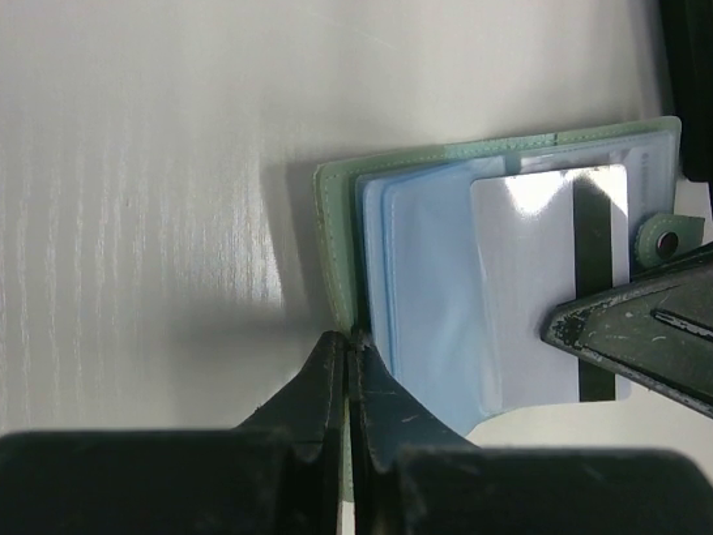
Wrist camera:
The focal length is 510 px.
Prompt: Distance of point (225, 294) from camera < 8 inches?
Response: yep

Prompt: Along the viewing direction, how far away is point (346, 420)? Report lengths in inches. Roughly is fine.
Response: Depth: 3 inches.

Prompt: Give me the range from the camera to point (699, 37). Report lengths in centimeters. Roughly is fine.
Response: Maybe 19 centimeters.

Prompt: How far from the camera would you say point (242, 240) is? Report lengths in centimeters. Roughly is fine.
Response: Around 14 centimeters.

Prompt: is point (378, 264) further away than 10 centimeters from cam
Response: yep

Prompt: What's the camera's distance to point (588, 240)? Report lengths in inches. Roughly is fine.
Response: It's 7 inches away.

